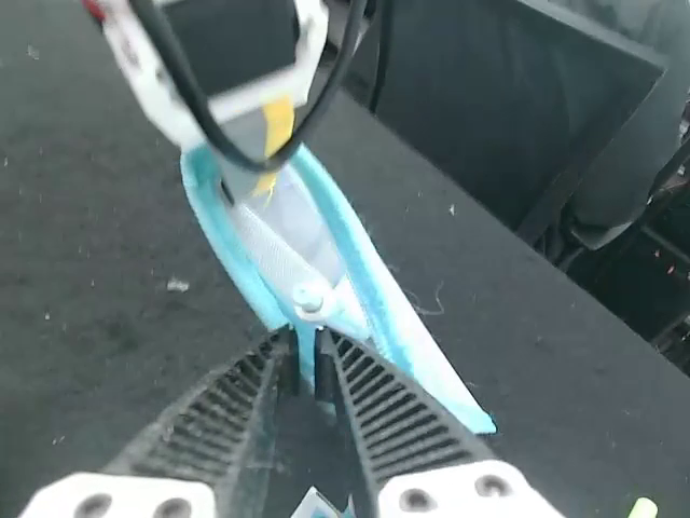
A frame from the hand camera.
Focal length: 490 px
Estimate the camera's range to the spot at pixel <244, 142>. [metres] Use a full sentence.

The spot at pixel <244, 142> sits 0.129 m from the camera.

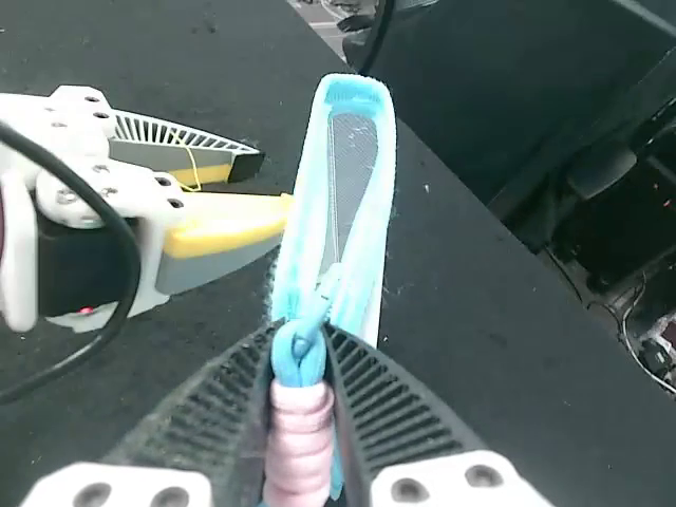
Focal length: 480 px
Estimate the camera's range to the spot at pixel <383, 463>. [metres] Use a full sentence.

The spot at pixel <383, 463> sits 0.085 m from the camera.

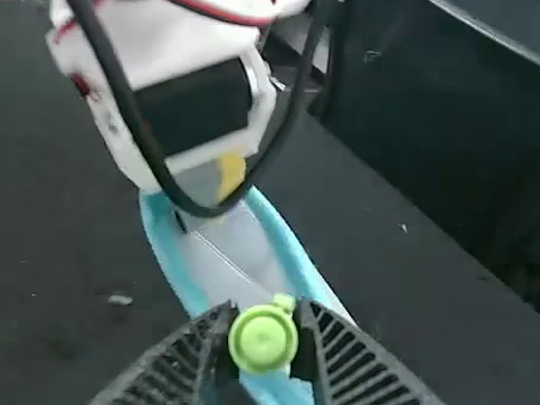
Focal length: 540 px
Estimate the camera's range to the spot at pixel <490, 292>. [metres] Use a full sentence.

The spot at pixel <490, 292> sits 0.461 m from the camera.

